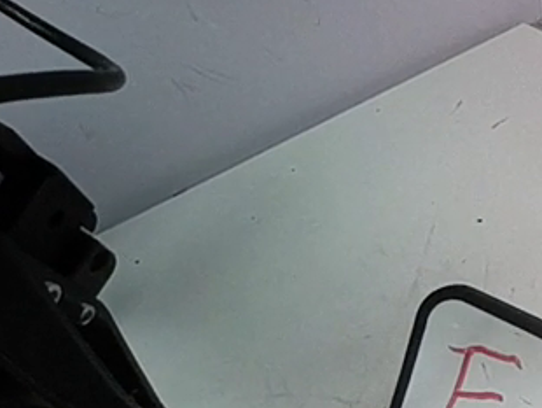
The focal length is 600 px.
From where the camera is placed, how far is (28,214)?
5.92 inches

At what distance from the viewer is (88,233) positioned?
16.8 centimetres

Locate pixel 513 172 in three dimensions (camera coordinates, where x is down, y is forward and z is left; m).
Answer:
(-0.031, 0.556, -0.236)

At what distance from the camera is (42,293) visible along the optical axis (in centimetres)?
12.0

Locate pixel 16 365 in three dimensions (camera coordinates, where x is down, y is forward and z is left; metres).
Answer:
(0.033, 0.113, 0.052)

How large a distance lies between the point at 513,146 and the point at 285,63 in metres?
0.276

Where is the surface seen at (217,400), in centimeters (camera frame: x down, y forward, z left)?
(15.5, 46.0, 4.0)

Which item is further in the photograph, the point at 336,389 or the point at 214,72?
the point at 214,72

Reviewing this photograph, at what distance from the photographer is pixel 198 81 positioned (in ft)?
2.173

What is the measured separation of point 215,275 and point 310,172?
0.527 ft

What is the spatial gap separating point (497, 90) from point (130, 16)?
419 millimetres

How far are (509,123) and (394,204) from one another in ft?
0.545

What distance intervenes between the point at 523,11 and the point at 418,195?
1.357 feet

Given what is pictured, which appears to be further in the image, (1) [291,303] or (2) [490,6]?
(2) [490,6]

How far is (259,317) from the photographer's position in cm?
51.4

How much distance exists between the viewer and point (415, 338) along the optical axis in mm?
245

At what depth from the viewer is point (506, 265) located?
478 millimetres

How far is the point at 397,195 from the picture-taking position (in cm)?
58.1

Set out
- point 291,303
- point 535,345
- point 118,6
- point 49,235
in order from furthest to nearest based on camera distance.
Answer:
point 118,6 > point 291,303 > point 535,345 > point 49,235

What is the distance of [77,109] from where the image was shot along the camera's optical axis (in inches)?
24.47

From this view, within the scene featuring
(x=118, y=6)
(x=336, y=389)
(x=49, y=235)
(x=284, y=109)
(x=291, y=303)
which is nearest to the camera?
(x=49, y=235)

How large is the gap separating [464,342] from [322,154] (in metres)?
0.453

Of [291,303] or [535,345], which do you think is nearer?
[535,345]
